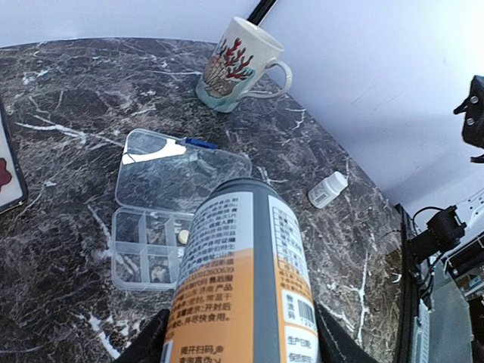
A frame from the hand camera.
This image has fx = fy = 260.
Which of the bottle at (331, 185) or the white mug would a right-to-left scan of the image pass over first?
the bottle

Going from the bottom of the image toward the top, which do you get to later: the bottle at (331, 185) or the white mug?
the white mug

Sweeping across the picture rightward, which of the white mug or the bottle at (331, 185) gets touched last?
the bottle

